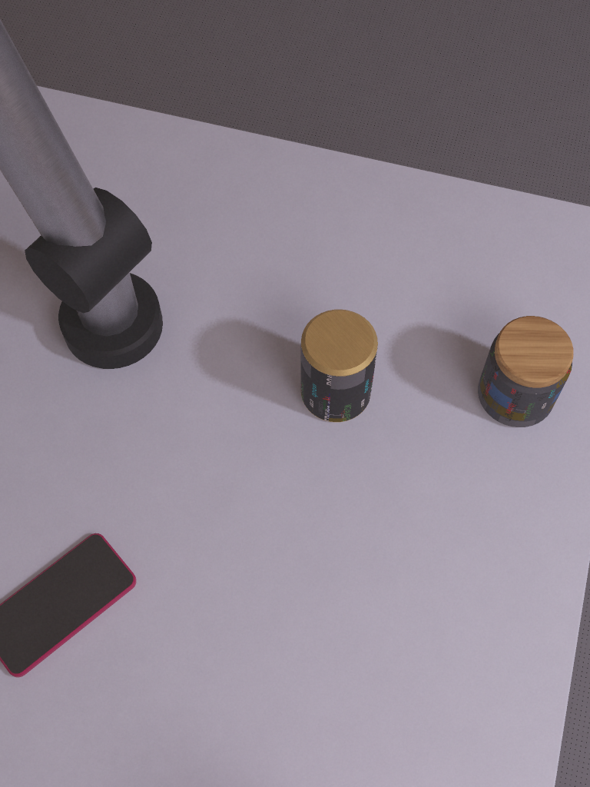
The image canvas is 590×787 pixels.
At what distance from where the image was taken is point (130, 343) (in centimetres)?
104.2

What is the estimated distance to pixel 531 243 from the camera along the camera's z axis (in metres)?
1.141

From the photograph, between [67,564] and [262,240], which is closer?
[67,564]

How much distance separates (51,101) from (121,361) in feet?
1.304

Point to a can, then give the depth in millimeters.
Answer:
[337, 364], 944 millimeters

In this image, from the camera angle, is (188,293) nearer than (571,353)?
No

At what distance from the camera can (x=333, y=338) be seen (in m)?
0.957

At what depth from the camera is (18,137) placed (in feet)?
2.716

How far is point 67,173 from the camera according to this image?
0.873m

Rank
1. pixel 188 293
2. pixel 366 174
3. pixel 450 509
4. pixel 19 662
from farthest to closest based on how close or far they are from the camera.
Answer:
pixel 366 174 → pixel 188 293 → pixel 450 509 → pixel 19 662

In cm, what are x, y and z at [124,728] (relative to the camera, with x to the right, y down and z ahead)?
(-15.4, 30.2, 89.9)

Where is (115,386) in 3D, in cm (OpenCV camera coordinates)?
(-19.0, -0.7, 105.8)

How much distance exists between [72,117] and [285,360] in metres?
0.433

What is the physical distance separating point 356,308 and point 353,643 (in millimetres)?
369

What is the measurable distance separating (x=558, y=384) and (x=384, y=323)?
0.701 ft

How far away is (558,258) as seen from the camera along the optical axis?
1.131 m

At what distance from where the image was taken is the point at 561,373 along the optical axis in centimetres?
95.0

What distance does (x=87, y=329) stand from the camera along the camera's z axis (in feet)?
3.444
